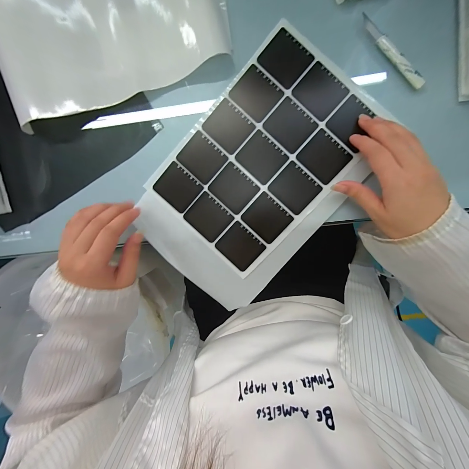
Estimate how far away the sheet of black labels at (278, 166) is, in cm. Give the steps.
Edges: (344, 73), (179, 270)
Real span ≈ 33.9 cm
Span in the image = √((344 − 179)² + (270 − 73)²) = 257 px
Focal length ≈ 200 px
Depth = focal length × real span ÷ span in the image = 200 × 33.9 ÷ 257 = 26.4 cm
